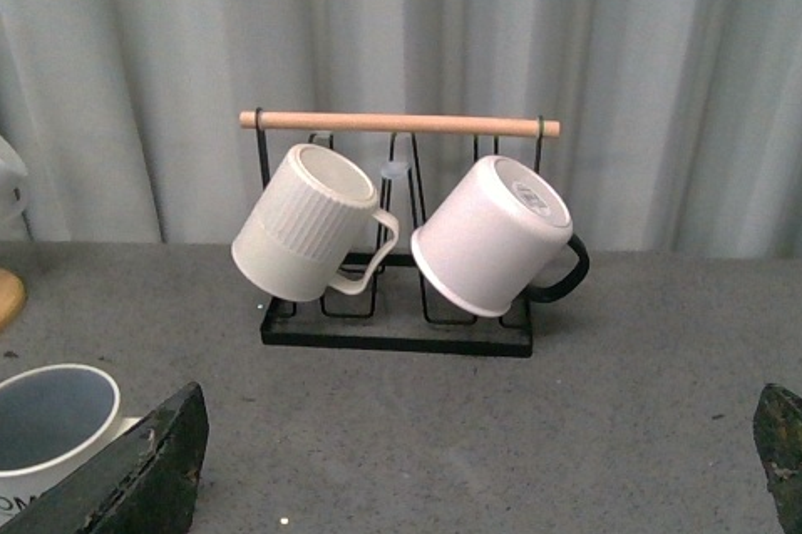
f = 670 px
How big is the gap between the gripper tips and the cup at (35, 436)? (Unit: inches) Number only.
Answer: 14.5
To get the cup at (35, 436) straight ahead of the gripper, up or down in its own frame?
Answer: down
